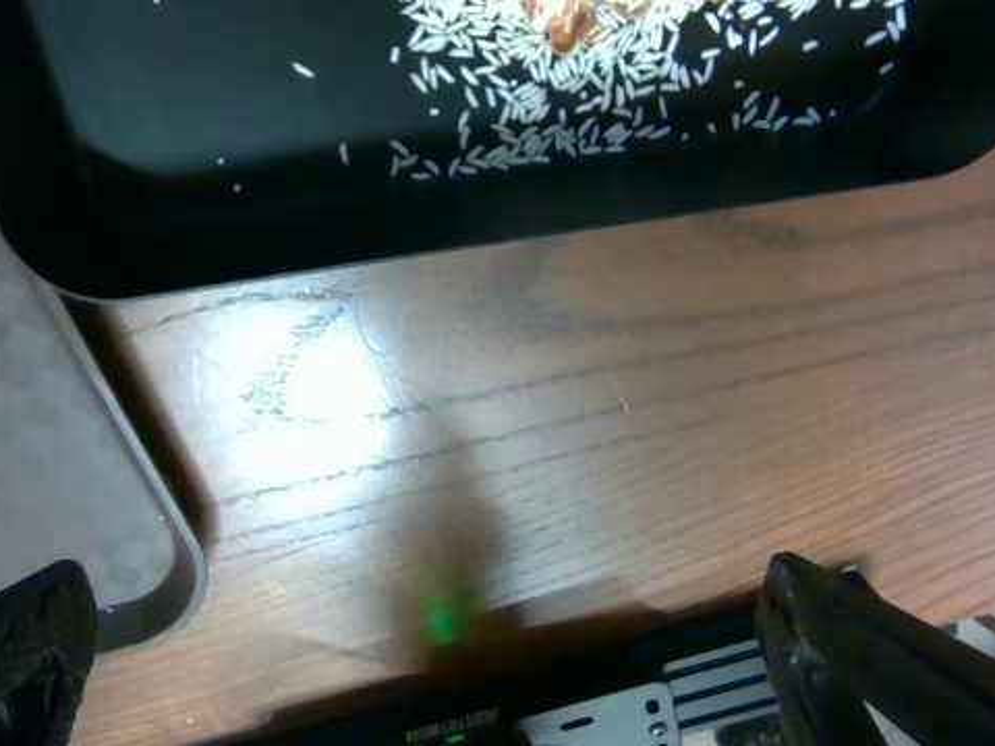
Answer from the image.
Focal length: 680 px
side-to-side offset of the black tray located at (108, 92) from fingertips
=> 9cm left
How deep is the black tray relative to the fingertips, in the gripper's pointing direction?
=> about 13cm
